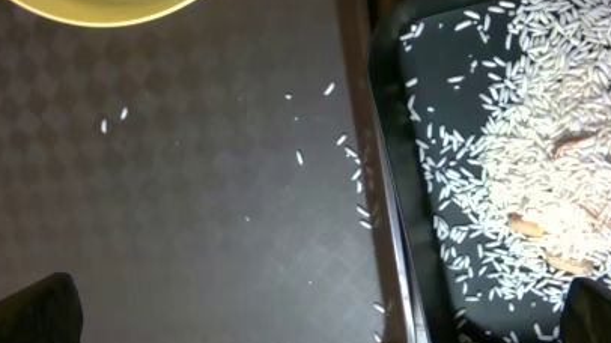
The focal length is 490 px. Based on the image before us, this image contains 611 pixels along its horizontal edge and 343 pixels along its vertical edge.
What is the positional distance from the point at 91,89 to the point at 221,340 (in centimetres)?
15.0

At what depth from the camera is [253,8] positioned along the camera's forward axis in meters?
0.21

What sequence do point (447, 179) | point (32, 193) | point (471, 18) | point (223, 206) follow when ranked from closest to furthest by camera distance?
point (471, 18), point (447, 179), point (223, 206), point (32, 193)

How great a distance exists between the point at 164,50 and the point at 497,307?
0.20m

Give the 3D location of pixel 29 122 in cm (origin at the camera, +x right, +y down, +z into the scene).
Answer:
(-14.5, -2.6, 25.7)

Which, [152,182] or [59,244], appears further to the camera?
[59,244]

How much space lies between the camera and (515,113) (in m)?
0.20

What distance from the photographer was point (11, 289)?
0.29 meters

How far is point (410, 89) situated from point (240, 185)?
0.09 metres

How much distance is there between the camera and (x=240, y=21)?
21.6cm

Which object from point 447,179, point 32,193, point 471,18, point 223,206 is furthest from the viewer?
point 32,193

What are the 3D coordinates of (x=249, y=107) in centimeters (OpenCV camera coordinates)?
(-2.6, -3.0, 22.8)

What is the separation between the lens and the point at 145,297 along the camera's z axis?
27.5cm

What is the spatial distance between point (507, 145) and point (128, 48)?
17.9 centimetres

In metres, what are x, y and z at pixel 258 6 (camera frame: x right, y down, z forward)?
(-0.021, -0.073, 0.212)

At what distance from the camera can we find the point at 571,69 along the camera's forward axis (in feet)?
0.63

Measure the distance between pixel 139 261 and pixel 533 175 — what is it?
0.664 feet

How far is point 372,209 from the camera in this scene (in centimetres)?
23.0

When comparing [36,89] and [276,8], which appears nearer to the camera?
[276,8]

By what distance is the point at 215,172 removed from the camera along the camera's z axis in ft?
0.79

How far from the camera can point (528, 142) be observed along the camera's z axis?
0.20 metres

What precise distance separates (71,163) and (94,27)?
0.240 feet
